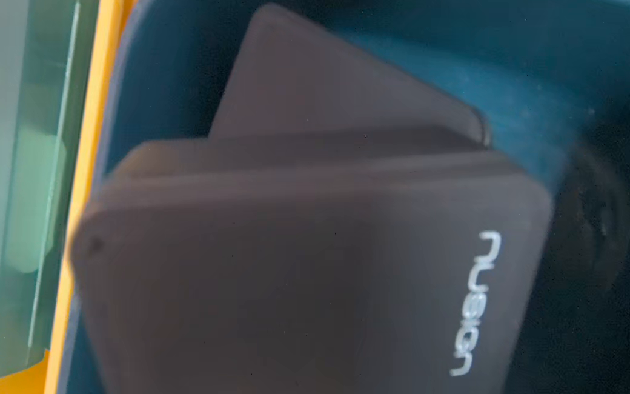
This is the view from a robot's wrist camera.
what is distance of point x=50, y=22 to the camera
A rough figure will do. 16 cm
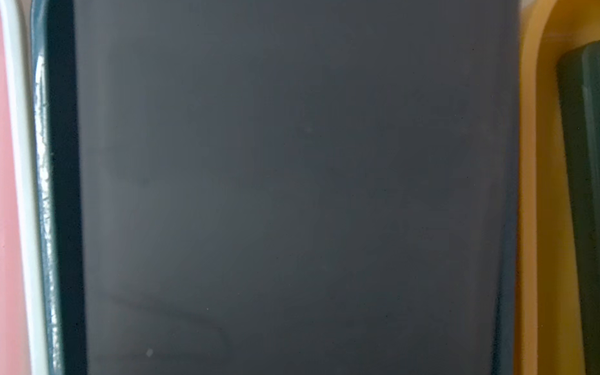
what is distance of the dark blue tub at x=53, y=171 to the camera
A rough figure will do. 14 cm
